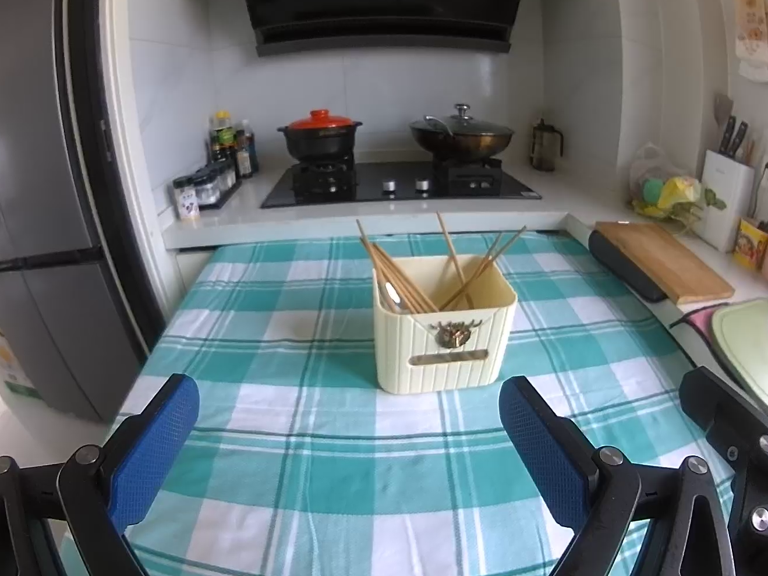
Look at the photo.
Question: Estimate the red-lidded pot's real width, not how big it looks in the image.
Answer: about 200 mm

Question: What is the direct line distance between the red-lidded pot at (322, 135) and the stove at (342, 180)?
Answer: about 141 mm

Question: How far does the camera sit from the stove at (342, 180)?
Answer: about 1004 mm

